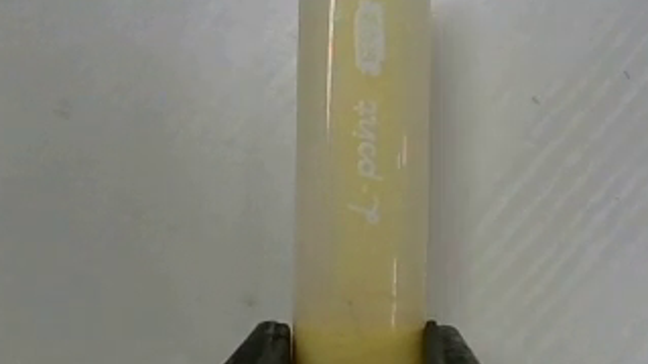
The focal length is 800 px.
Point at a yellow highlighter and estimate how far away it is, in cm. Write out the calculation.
Location: (366, 159)
Edges: (297, 220), (427, 222)
Apparent span = √((427 − 297)² + (222 − 220)²) = 130 px
Physical span ≈ 2.3 cm
Distance = focal length × physical span ÷ apparent span = 800 × 2.3 ÷ 130 = 14.2 cm
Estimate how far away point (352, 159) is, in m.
0.139
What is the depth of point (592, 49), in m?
0.177
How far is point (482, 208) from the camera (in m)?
0.179
